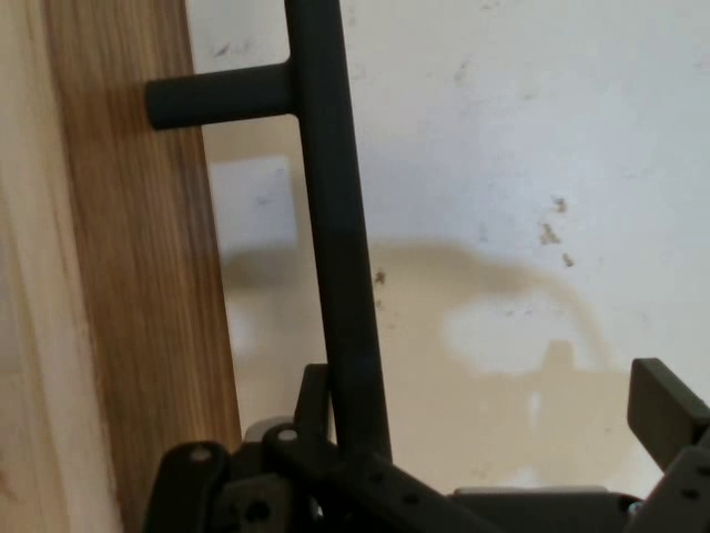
### what is distance of the spot at pixel x=243, y=499 to the camera
112 millimeters

### the spot at pixel x=577, y=342 or the handle near x=337, y=255 nearer to camera
the handle near x=337, y=255

### the depth at the spot at pixel x=462, y=385?
254 millimeters

